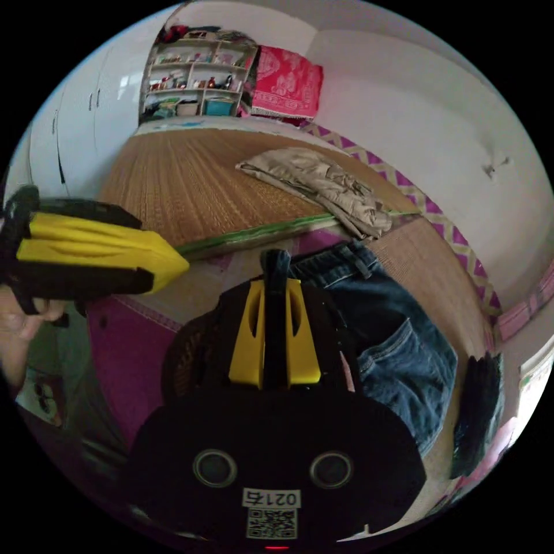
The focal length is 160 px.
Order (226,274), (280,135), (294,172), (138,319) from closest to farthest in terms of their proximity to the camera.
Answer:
(138,319), (226,274), (294,172), (280,135)

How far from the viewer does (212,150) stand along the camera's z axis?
0.514m

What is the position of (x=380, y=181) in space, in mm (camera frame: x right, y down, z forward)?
(937, -928, 1181)

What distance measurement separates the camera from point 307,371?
61mm

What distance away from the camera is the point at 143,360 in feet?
0.501

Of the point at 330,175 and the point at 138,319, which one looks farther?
the point at 330,175

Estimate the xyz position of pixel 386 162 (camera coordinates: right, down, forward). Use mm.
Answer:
(1266, -1412, 1384)

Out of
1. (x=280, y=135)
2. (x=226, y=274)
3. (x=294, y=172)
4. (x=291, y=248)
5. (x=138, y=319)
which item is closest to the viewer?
(x=138, y=319)

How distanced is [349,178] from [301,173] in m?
0.266

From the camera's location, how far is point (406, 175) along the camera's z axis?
127.9cm

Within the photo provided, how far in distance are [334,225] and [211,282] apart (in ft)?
1.198

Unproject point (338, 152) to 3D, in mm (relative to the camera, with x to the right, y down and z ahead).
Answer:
(636, -1390, 1378)

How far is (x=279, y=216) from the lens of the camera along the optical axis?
14.06 inches

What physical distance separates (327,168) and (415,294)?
22.03 inches

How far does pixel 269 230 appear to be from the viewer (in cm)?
32.3

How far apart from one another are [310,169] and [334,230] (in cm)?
26.7

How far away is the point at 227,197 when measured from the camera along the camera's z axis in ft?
1.146

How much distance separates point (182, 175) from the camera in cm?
36.4

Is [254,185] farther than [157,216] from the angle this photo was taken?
Yes

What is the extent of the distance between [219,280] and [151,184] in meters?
0.367

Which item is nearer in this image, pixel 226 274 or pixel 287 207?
pixel 226 274

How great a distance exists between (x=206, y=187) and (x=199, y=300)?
306 millimetres

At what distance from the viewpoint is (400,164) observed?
127.1 cm
